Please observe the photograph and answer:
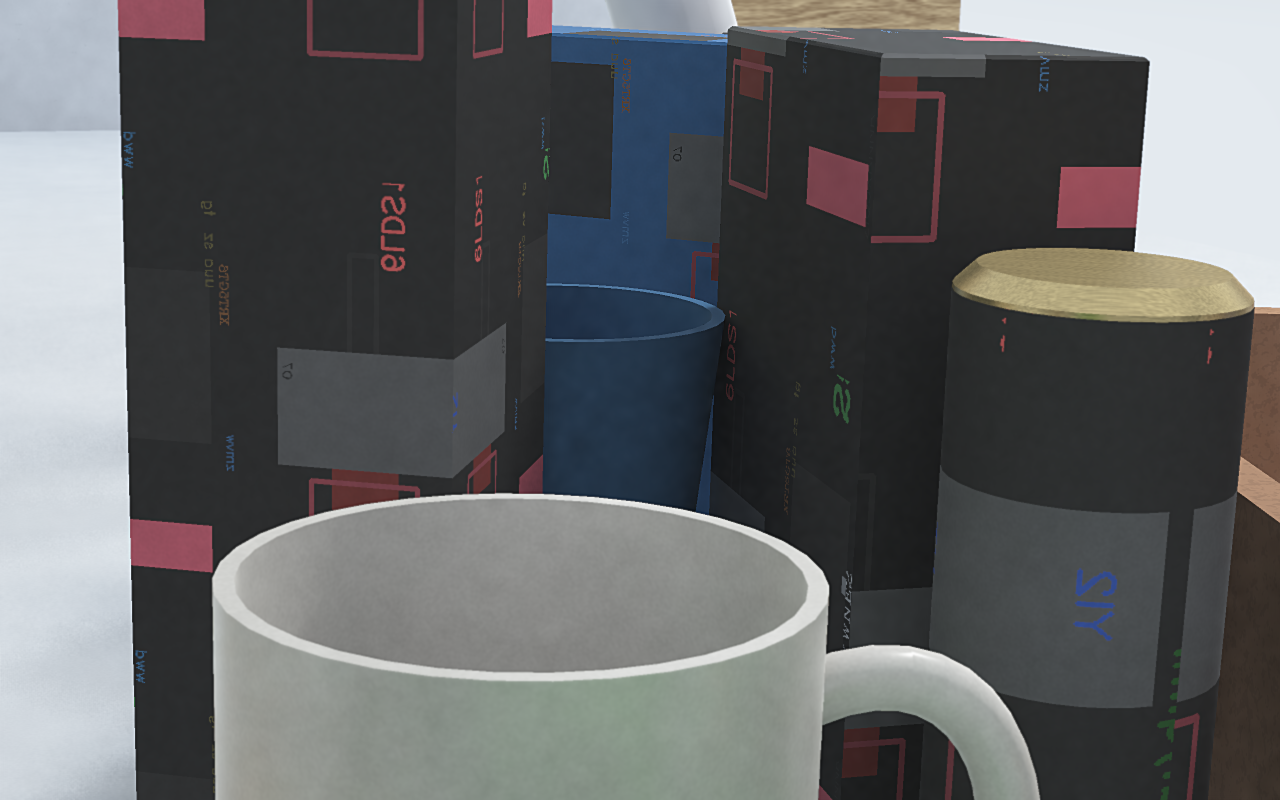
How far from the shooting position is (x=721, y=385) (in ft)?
1.66

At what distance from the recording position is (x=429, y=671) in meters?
0.27

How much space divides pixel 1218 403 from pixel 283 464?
16.8 cm

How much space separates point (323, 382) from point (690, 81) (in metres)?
0.20

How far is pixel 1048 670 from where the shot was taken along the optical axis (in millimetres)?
370

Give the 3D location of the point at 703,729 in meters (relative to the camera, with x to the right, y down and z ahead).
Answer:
(0.008, 0.043, 0.274)

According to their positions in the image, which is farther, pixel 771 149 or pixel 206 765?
pixel 771 149

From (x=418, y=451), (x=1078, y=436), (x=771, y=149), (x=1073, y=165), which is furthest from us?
(x=771, y=149)

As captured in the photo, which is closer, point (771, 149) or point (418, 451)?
point (418, 451)

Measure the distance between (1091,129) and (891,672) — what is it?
14.9cm

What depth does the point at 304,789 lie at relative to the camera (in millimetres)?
277

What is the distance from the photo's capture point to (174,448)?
0.40 meters

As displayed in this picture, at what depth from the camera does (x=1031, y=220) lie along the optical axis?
0.42 meters

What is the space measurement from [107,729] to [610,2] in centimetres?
33.2

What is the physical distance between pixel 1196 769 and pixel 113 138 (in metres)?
1.54

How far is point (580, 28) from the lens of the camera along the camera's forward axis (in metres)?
0.59

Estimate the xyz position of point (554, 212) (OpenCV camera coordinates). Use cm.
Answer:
(-2.3, -5.1, 57.6)

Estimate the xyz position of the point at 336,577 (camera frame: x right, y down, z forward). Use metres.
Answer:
(-0.048, 0.028, 0.336)

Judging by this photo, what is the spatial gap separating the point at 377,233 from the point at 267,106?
30 mm

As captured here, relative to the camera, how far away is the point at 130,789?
47.2 cm

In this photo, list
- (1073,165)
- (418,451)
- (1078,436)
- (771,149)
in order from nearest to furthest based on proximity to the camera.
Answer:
(1078,436) < (418,451) < (1073,165) < (771,149)

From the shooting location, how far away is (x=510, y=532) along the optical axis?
34.9 cm
